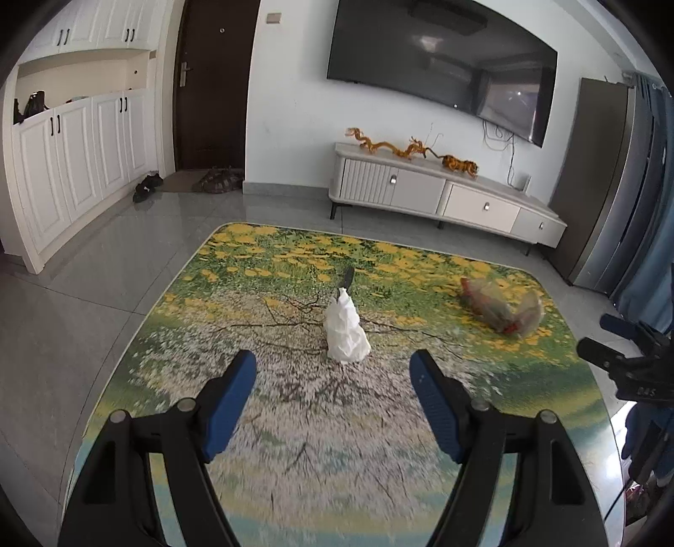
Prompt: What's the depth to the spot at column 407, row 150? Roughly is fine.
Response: Somewhere near 1.3 m.

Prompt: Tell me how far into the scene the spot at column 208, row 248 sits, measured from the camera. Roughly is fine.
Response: 0.3 m from the camera.

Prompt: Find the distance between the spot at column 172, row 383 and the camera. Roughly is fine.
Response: Around 0.2 m.

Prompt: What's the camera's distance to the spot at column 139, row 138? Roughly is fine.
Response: It's roughly 1.5 m from the lens.

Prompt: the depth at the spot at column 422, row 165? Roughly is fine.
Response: 1.3 m, roughly.

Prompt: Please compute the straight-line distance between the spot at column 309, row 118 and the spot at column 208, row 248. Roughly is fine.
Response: Somewhere around 1.4 m.

